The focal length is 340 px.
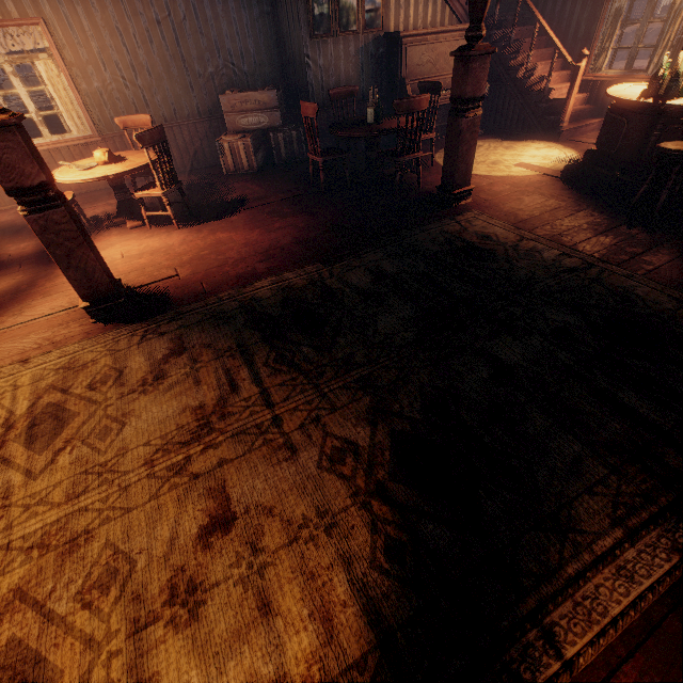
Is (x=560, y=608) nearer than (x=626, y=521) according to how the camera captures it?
Yes

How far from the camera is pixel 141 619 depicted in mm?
1520

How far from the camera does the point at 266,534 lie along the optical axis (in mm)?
1734

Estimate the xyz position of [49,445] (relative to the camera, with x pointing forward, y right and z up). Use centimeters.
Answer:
(226, -193, -69)

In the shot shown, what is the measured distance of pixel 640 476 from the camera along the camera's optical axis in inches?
70.5

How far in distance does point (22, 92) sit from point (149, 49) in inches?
85.8

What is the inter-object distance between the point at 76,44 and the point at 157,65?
3.87 ft

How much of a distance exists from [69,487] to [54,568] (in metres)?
0.45

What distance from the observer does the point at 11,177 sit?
8.26 feet

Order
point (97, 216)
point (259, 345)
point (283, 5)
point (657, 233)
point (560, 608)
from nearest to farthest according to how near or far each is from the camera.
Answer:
point (560, 608), point (259, 345), point (657, 233), point (97, 216), point (283, 5)

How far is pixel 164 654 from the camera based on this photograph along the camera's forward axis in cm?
142

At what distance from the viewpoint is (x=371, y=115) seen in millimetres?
5262

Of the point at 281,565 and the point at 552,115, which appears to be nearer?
the point at 281,565

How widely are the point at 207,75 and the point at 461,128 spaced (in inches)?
213

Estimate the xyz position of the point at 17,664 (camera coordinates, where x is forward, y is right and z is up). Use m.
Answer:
(1.44, -1.37, -1.36)

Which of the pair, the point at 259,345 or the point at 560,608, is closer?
the point at 560,608

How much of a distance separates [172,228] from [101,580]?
4.50 metres

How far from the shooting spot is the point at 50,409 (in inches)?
98.3

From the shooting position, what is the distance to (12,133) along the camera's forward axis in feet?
7.87

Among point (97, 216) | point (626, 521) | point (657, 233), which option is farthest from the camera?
point (97, 216)

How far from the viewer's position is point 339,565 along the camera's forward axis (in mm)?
1604

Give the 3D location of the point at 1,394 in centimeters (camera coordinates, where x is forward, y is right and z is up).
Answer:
(265, -264, -41)

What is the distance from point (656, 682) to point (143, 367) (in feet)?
10.8
